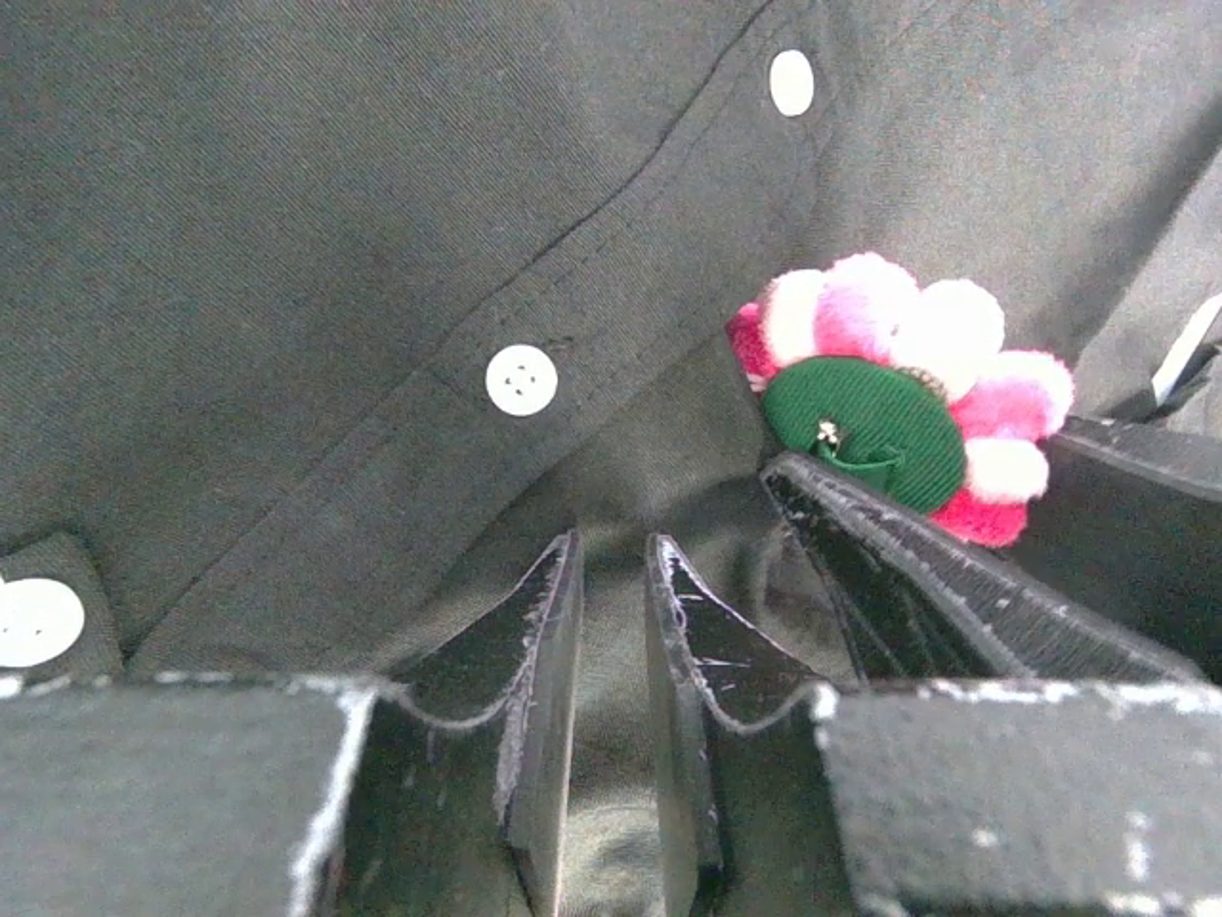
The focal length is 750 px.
[request] Which side of the untouched pink flower brooch do I nudge, left or right, so it ends up closer to the middle of the image? Format: JSON
[reply] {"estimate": "right"}
[request] Would the NumPy slice img[:, :img.shape[1] // 2] include the untouched pink flower brooch? Format: JSON
[reply] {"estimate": "no"}
